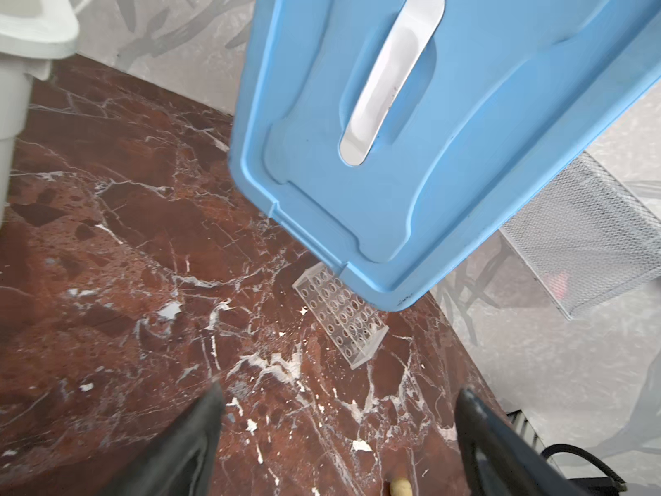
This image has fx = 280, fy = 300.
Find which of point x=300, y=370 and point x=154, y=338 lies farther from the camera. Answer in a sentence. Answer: Point x=300, y=370 is more distant.
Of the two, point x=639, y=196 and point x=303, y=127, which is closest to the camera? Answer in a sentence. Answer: Point x=303, y=127 is the nearer one.
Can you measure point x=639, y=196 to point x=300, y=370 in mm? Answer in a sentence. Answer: They're about 630mm apart.
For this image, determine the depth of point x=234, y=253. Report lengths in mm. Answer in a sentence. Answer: The depth is 354mm.
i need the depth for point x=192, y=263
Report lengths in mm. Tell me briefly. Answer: 309mm from the camera.
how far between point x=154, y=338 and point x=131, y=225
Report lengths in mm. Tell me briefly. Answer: Roughly 115mm in a straight line.
